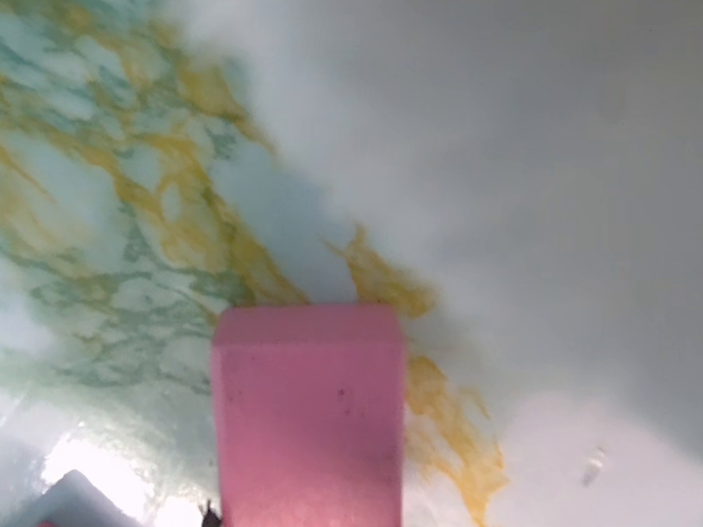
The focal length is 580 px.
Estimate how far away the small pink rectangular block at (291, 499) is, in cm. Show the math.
Actual size: about 2.6 cm
Edges: (221, 502), (401, 495)
Size in the image = sqrt((401 - 221)^2 + (502 - 495)^2) = 180 px
Distance = focal length * actual size / size in the image = 580 * 2.6 / 180 = 8.4 cm
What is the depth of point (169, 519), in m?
0.105
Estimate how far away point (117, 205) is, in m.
0.091
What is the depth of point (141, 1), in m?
0.084
